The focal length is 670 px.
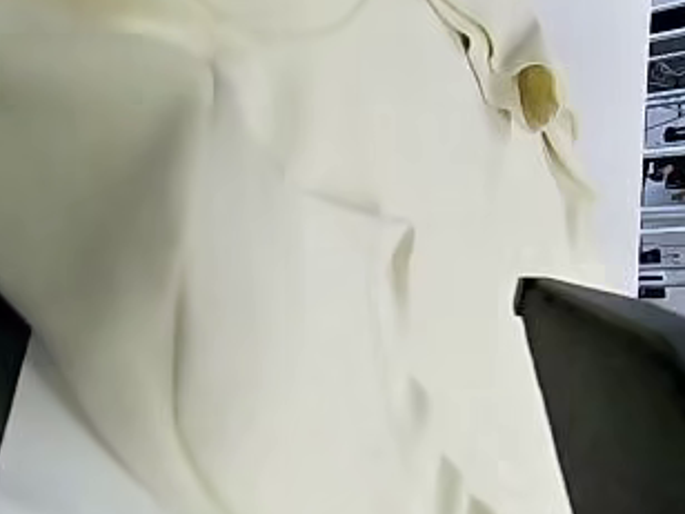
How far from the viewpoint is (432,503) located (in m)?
0.199

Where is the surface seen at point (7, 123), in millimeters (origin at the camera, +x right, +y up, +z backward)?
(-39, 15, -75)

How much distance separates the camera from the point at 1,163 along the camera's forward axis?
76 mm

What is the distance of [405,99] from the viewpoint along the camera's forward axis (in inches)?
7.75

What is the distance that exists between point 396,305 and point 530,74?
18.0cm

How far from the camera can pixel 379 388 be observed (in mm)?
169

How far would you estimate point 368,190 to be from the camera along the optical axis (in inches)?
6.70

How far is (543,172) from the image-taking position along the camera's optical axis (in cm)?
34.1

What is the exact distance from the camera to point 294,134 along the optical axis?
0.453 feet

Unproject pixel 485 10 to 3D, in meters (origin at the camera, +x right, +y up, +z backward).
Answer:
(0.054, 0.094, -0.263)

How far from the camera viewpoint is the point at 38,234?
7.8cm

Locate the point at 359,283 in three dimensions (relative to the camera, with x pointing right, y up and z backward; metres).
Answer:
(0.004, -0.006, -0.161)

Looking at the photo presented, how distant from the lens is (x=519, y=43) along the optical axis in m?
0.301
